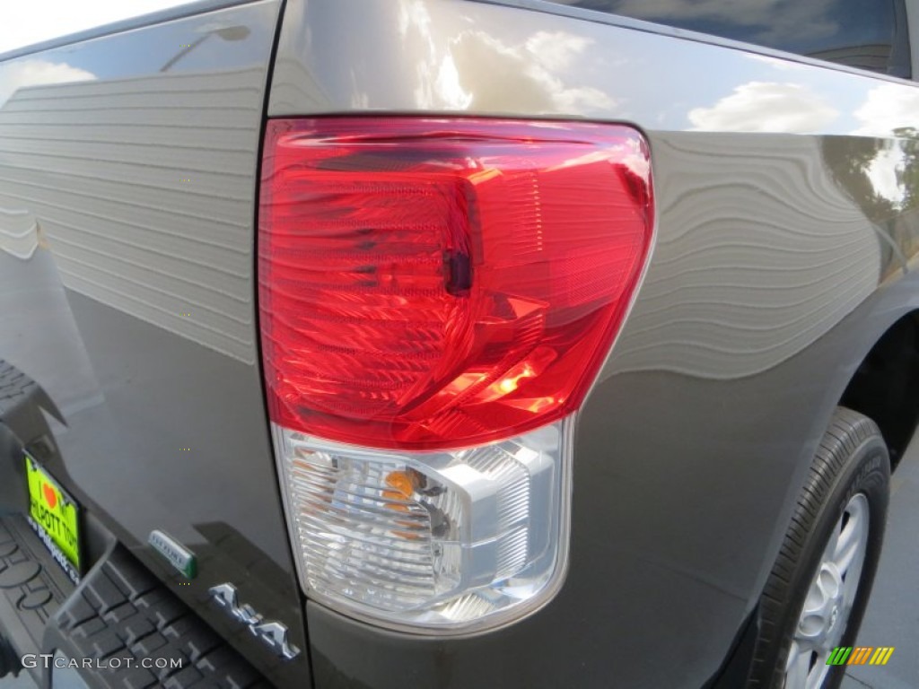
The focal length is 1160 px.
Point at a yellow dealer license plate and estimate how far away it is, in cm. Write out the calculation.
Location: (54, 518)
Opposite edges: (28, 455), (79, 581)
Span in pixels = √((79 − 28)² + (581 − 455)²) = 136 px
Real span ≈ 18.5 cm
Depth = focal length × real span / span in pixels = 1160 × 18.5 / 136 = 157.8 cm
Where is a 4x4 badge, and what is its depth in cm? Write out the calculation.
Location: (255, 621)
Opposite edges: (212, 586), (296, 655)
Span in pixels = √((296 − 212)² + (655 − 586)²) = 109 px
Real span ≈ 11.5 cm
Depth = focal length × real span / span in pixels = 1160 × 11.5 / 109 = 122.4 cm
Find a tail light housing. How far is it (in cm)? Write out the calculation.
Location: (438, 349)
Opposite edges: (402, 624), (471, 121)
Span in pixels = √((471 − 402)² + (624 − 121)²) = 508 px
Real span ≈ 45.9 cm
Depth = focal length × real span / span in pixels = 1160 × 45.9 / 508 = 104.8 cm
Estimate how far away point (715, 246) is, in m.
1.162
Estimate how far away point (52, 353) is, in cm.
145.3
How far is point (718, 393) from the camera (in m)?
1.232
